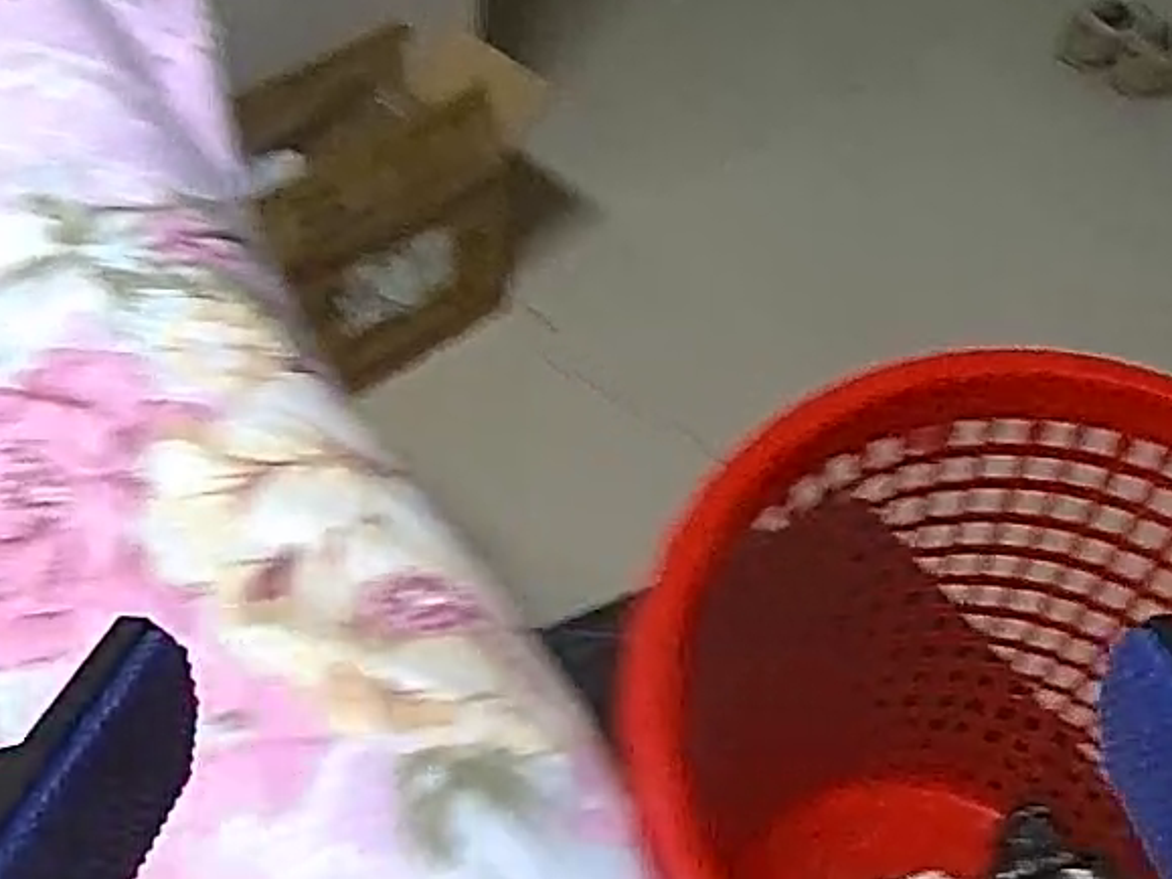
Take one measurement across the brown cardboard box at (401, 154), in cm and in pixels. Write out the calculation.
Physical size ≈ 29.8 cm
Endpoints: (352, 45), (478, 321)
Size in pixels = √((478 - 352)² + (321 - 45)²) = 303 px
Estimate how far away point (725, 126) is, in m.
1.55
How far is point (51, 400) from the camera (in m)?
0.25
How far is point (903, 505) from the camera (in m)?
0.32
